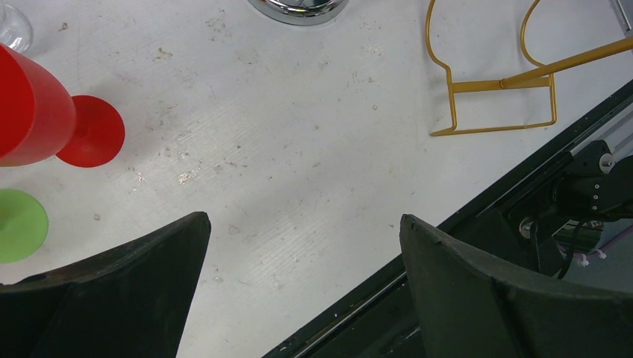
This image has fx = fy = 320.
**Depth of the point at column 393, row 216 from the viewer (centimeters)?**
about 41.2 cm

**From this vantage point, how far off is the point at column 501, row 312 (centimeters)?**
about 6.8 cm

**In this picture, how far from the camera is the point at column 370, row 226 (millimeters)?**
about 406 mm

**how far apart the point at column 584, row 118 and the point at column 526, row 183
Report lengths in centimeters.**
about 13.7 cm

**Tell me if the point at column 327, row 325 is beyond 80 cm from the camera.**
no

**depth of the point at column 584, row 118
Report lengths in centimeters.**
about 47.2 cm

